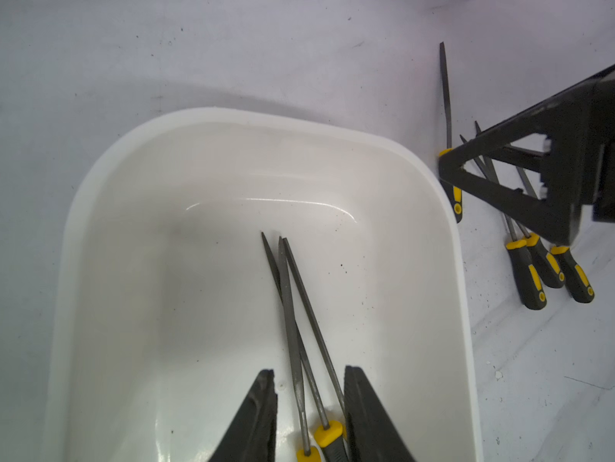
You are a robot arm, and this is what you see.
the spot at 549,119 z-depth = 4.7 in
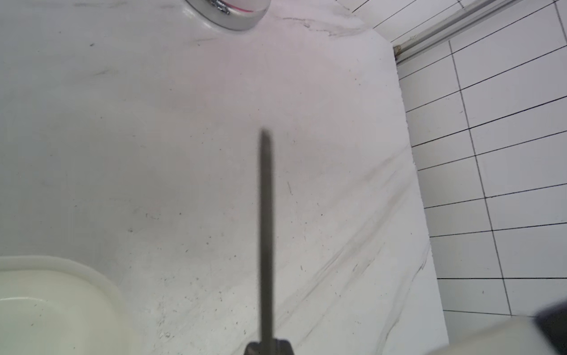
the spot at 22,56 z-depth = 7.7 in
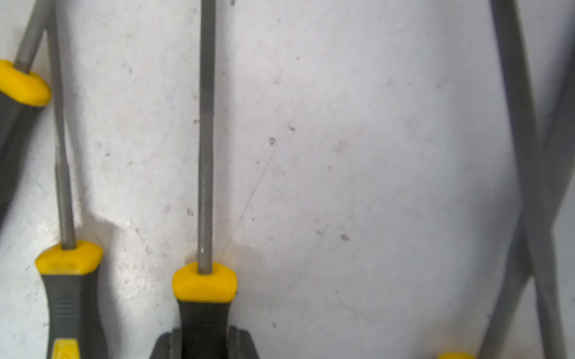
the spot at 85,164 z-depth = 3.3 in
